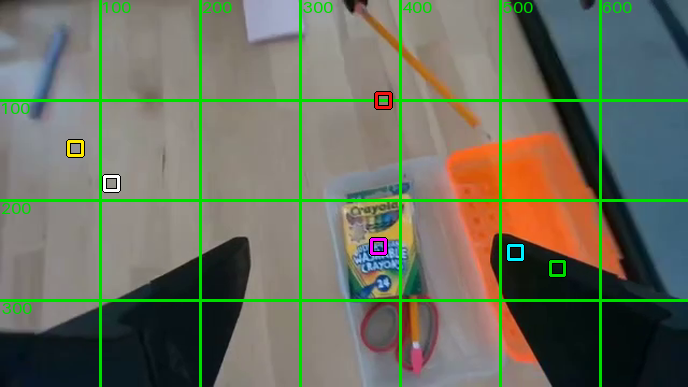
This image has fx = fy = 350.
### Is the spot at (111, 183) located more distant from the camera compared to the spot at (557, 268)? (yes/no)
Yes.

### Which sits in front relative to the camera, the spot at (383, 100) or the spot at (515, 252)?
The spot at (515, 252).

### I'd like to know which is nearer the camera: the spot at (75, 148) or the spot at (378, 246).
The spot at (378, 246).

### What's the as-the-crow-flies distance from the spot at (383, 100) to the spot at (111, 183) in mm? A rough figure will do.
342 mm.

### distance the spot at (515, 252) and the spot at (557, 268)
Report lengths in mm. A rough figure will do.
15 mm.

